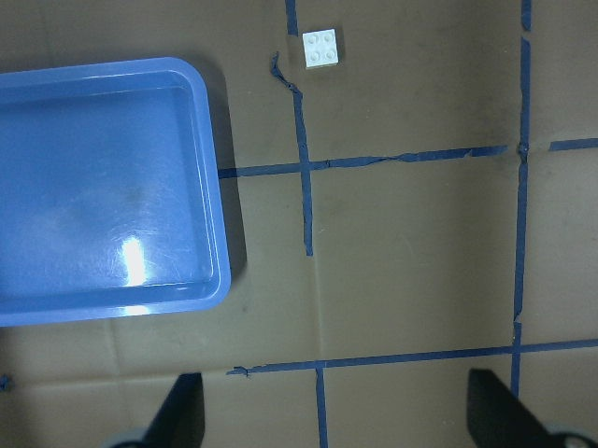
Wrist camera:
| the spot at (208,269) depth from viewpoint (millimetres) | 495 |
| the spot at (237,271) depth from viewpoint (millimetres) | 496 |
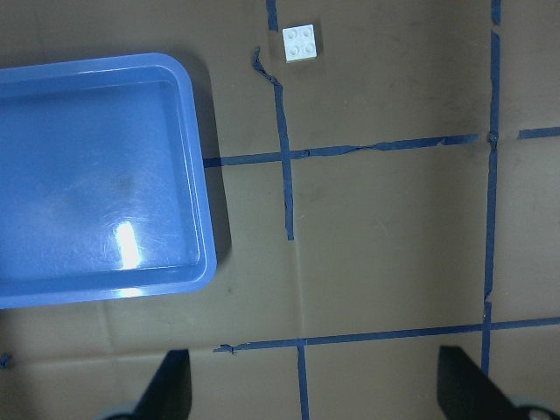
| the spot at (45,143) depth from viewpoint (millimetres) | 461 |
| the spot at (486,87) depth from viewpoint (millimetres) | 445 |
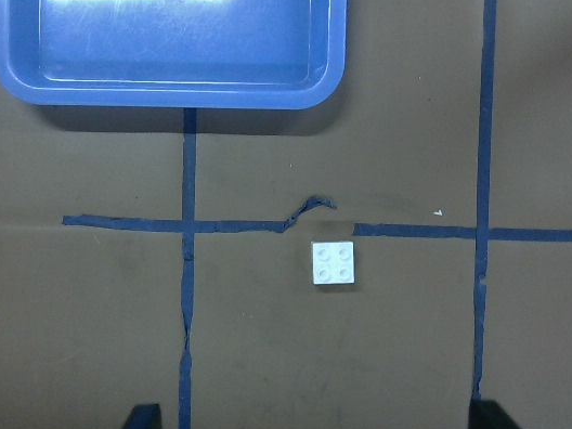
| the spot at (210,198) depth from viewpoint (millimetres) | 405 |
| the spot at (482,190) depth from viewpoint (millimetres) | 411 |
